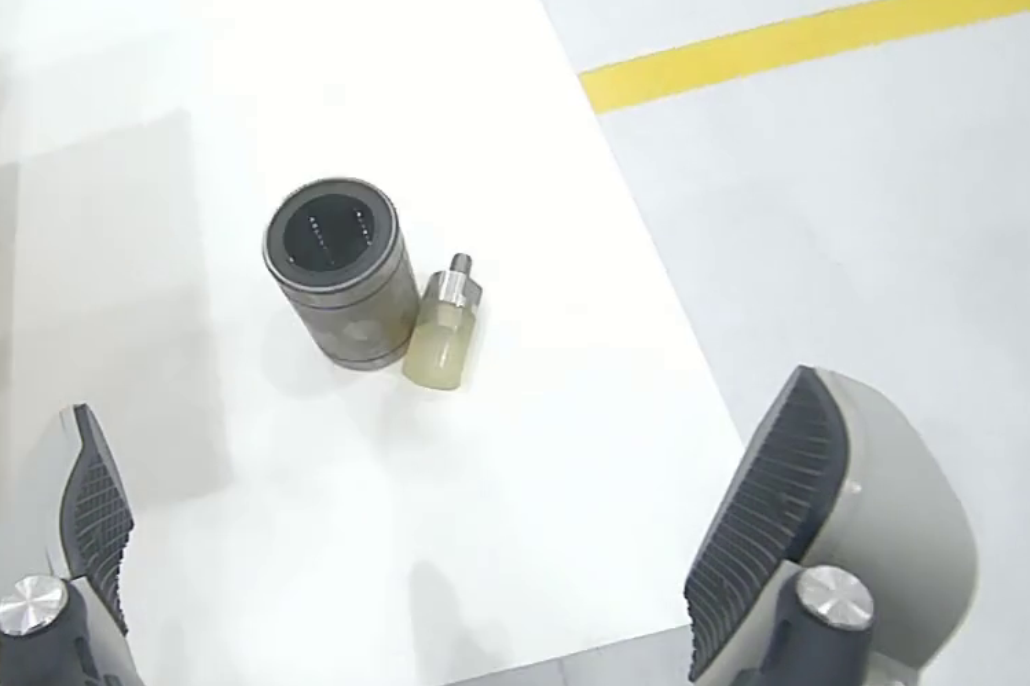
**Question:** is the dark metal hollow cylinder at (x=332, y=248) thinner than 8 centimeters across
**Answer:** Yes

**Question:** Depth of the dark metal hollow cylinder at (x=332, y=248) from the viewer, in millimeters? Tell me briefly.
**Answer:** Along the camera's viewing axis, the dark metal hollow cylinder at (x=332, y=248) is 270 millimeters out.

